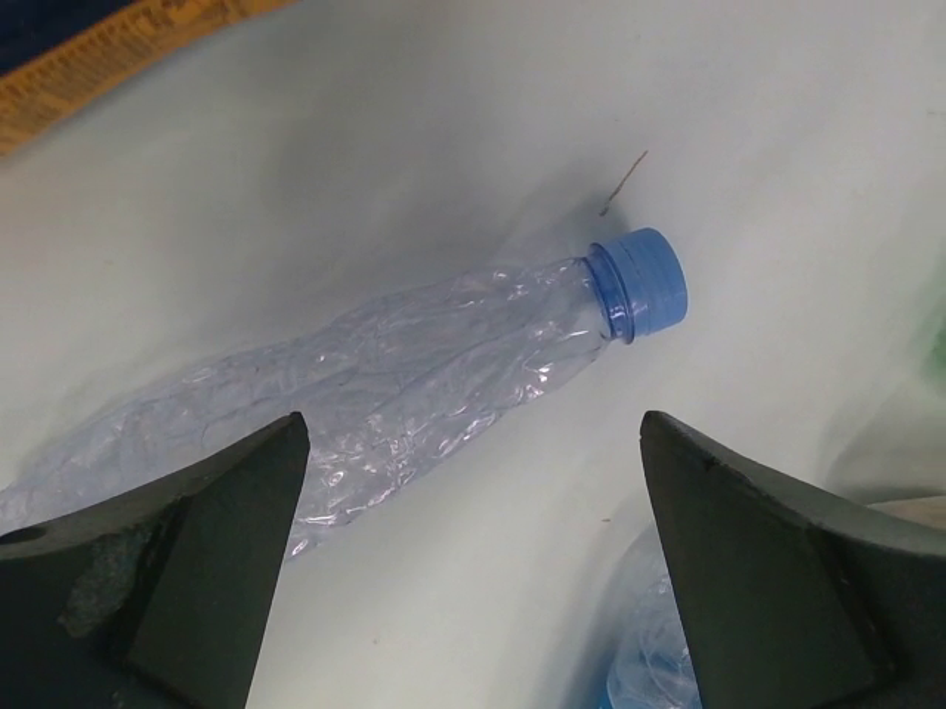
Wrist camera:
Q: lateral offset of the blue cap at (636, 266) from the end effector's fingertips.
=> About 5.0 centimeters right, I think.
would 7.9 centimeters of forward travel leave the gripper short of the blue cap at (636, 266)
True or false?
=> False
